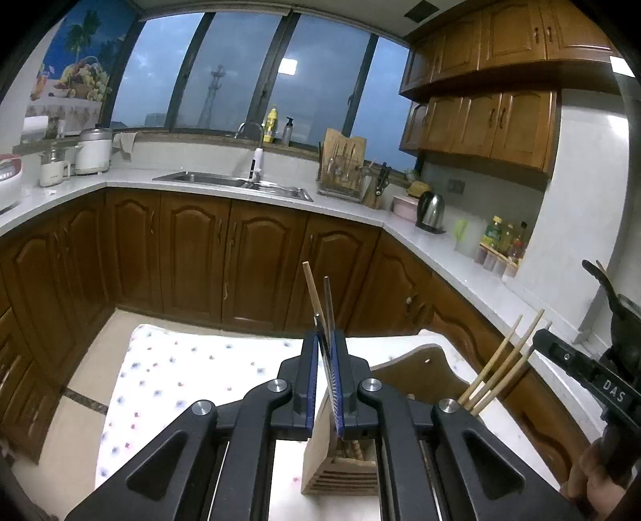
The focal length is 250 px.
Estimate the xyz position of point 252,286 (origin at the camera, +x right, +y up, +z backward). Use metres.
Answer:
(-0.341, -0.062, -1.177)

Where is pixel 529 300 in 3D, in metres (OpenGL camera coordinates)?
(0.718, -0.093, -0.629)

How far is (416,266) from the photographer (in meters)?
0.849

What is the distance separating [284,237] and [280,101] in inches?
42.48

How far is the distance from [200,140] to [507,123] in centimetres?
167.2

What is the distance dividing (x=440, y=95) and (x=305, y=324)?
1584mm

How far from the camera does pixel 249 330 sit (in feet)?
4.237

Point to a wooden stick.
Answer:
[313,293]

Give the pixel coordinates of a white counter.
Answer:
[441, 257]

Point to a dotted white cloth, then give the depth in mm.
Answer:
[180,373], 276 mm

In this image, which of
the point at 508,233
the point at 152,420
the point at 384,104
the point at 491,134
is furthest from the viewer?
the point at 384,104

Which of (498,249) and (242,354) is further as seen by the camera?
(498,249)

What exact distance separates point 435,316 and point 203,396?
67.8 cm

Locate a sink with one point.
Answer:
[232, 184]

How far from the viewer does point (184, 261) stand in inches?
41.43

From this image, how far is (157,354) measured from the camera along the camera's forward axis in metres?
0.287

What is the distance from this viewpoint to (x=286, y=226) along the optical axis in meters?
1.070

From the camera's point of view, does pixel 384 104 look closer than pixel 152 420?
No

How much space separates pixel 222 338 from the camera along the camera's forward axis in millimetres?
359

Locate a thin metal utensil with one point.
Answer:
(329,313)

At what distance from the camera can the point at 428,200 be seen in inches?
49.61

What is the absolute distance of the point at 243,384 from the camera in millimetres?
296

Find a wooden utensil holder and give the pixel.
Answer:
[341,457]
